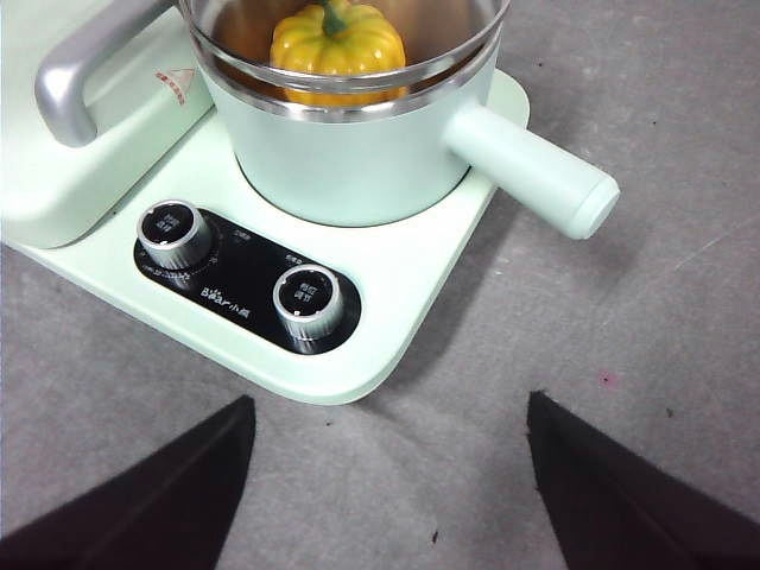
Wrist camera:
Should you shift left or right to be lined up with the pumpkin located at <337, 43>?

Left, as far as I can tell.

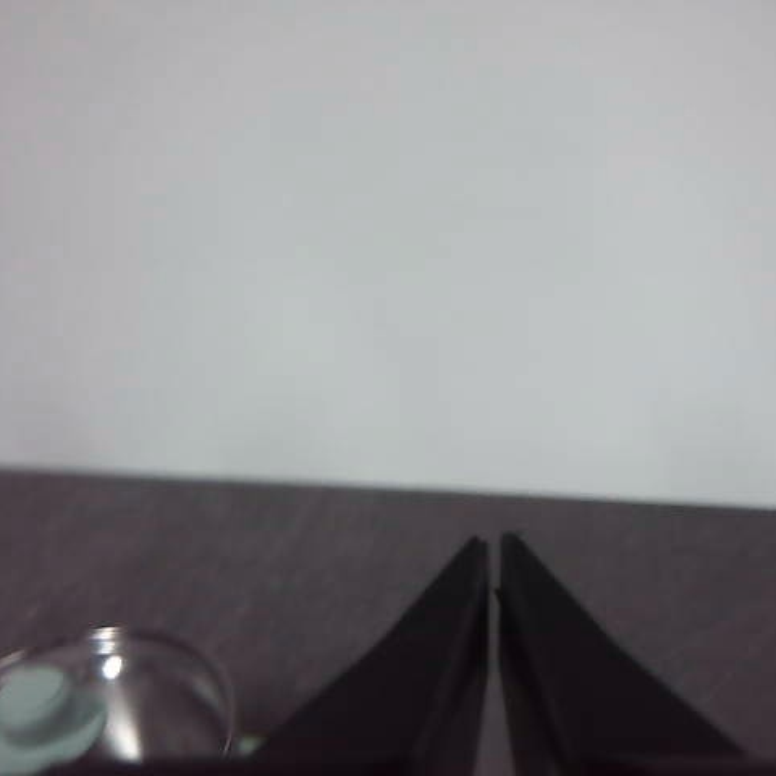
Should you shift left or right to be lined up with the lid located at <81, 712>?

Left, as far as I can tell.

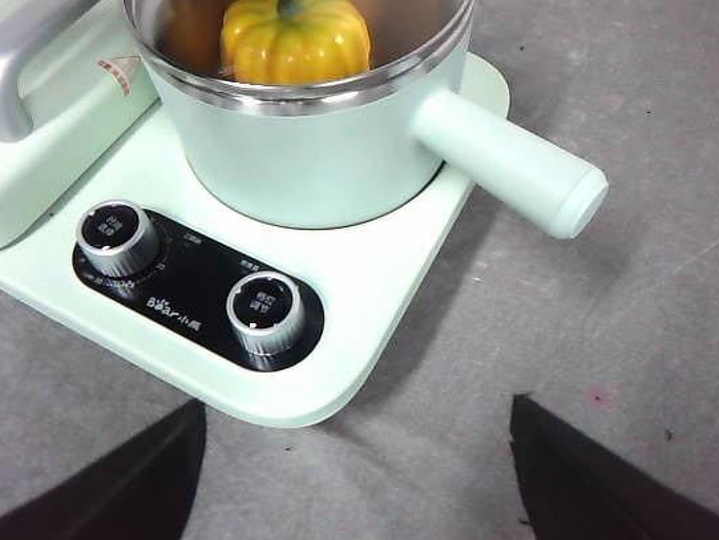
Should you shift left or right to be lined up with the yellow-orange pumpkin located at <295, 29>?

Left, as far as I can tell.

